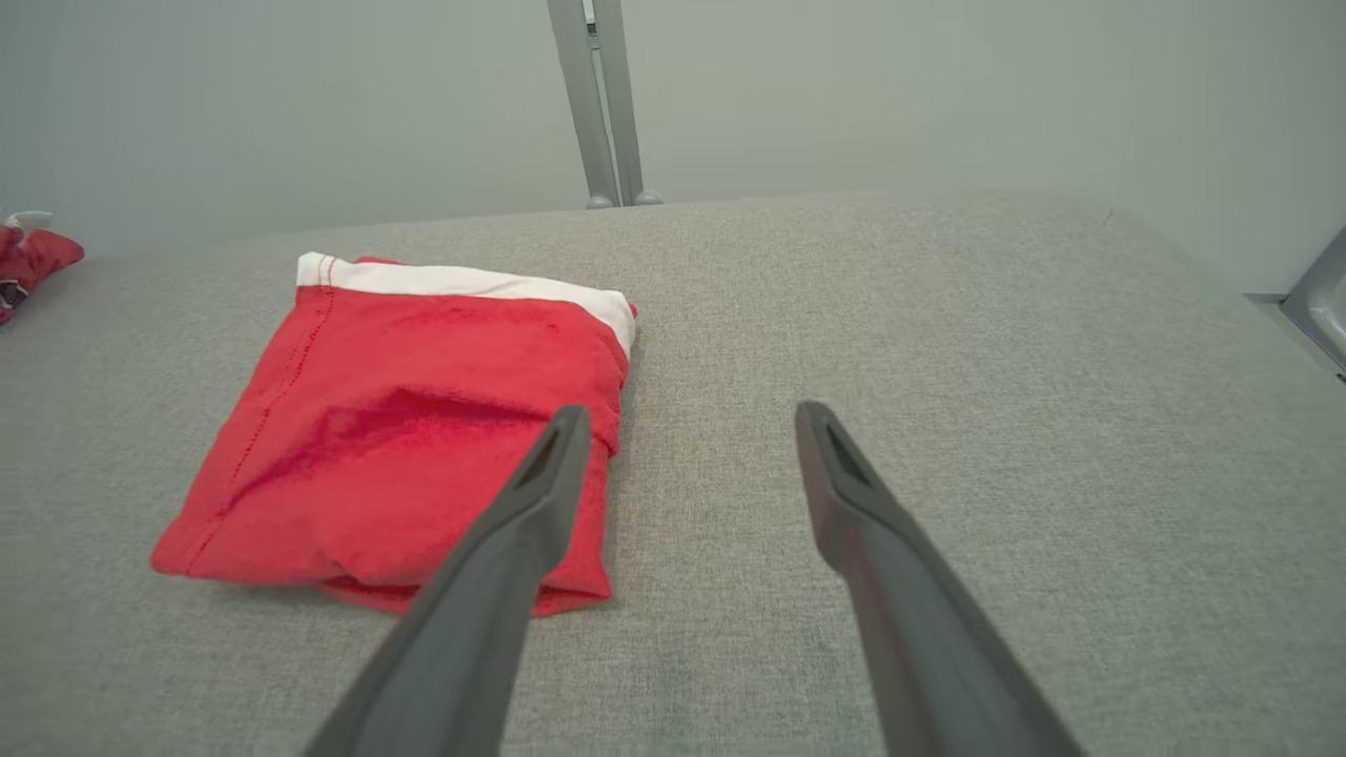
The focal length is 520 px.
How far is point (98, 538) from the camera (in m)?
0.223
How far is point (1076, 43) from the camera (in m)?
0.551
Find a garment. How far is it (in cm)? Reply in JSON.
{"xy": [427, 359], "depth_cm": 21.4}
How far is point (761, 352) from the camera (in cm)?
27.0
